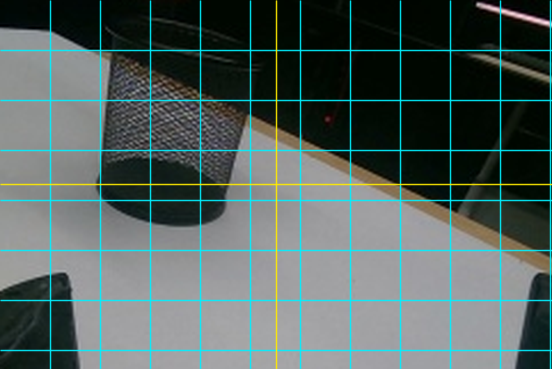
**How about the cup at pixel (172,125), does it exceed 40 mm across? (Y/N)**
Y.

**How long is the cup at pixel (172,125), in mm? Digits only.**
125

